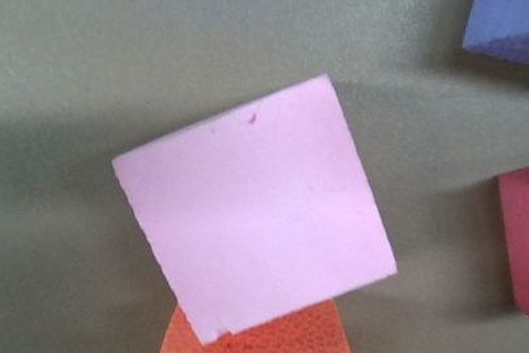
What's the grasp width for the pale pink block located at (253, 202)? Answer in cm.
6.2 cm
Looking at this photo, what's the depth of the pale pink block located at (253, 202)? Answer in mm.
140 mm
